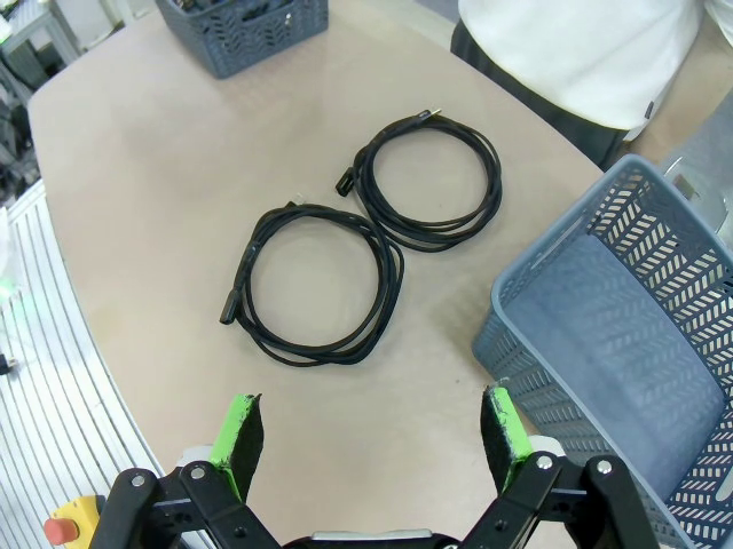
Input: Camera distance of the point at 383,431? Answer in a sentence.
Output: The image puts the point at 383,431 at a depth of 351 millimeters.
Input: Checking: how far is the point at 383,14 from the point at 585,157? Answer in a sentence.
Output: The Euclidean distance from the point at 383,14 to the point at 585,157 measures 398 millimeters.
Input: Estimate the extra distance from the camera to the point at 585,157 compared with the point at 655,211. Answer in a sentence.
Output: Seen from the camera, the point at 585,157 lies further off than the point at 655,211 by about 139 millimeters.
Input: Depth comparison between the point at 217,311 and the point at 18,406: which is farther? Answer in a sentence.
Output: Depth comparison of the point at 217,311 and the point at 18,406: the farther is the point at 18,406.
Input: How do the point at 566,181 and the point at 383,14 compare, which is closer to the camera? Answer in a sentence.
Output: Of the point at 566,181 and the point at 383,14, the lower depth value goes to the point at 566,181.
